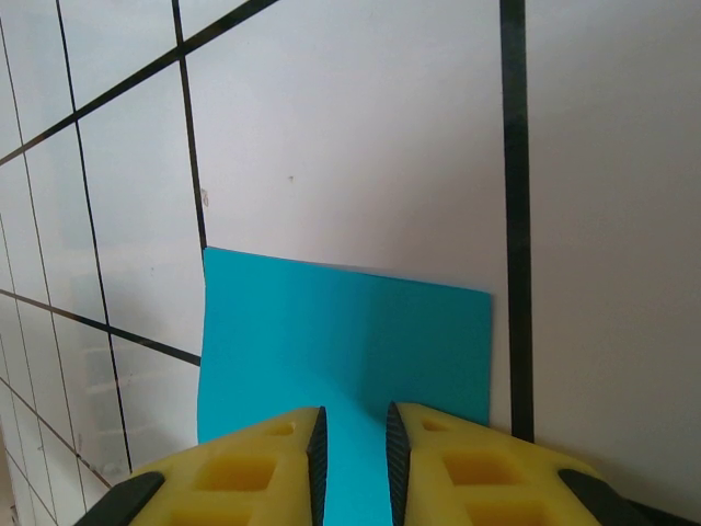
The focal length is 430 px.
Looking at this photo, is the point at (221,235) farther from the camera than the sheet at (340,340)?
yes
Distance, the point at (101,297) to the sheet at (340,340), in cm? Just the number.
16.0
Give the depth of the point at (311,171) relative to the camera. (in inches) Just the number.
4.0
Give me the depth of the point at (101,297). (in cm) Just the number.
21.0
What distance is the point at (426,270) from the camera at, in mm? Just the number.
84
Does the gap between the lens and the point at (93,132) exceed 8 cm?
yes
